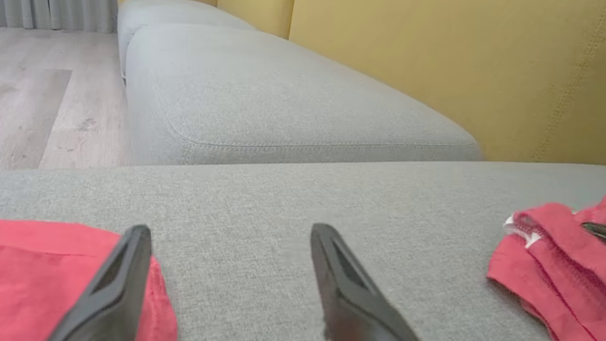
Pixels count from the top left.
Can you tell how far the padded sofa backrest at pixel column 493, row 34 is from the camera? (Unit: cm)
Somewhere near 79.3 centimetres.
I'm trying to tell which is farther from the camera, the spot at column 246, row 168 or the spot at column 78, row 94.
The spot at column 78, row 94 is further away.
